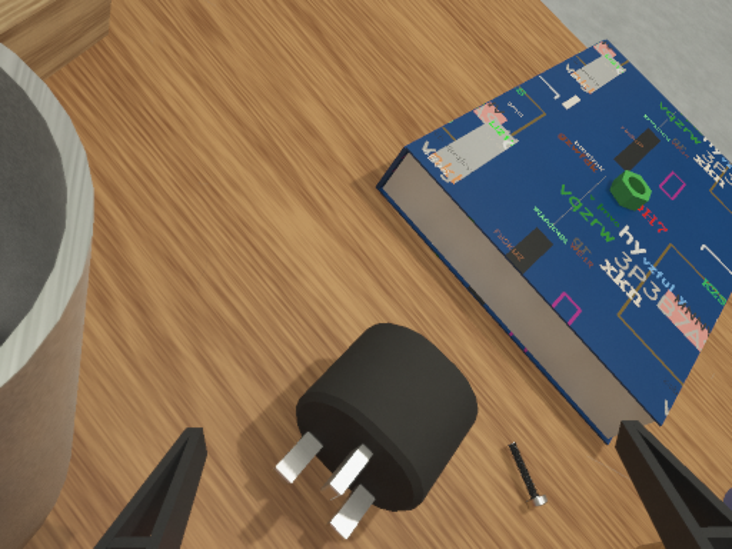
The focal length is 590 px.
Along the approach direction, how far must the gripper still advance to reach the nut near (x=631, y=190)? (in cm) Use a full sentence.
For the fingertips to be even with the nut near (x=631, y=190), the arm must advance 16.0 cm.
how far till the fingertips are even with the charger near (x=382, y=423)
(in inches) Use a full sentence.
Moving straight along its axis, the tool tip reaches the level of the charger near (x=382, y=423) after 0.9 in.
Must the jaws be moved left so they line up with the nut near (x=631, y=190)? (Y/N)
N
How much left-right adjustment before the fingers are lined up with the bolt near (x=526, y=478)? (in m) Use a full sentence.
The left-right offset of the bolt near (x=526, y=478) with respect to the end effector is 0.048 m to the right.
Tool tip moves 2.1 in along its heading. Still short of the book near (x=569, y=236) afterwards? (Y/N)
Y
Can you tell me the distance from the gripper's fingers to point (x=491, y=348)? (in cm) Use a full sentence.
Measured at the fingertips, my distance to point (x=491, y=348) is 11.6 cm.
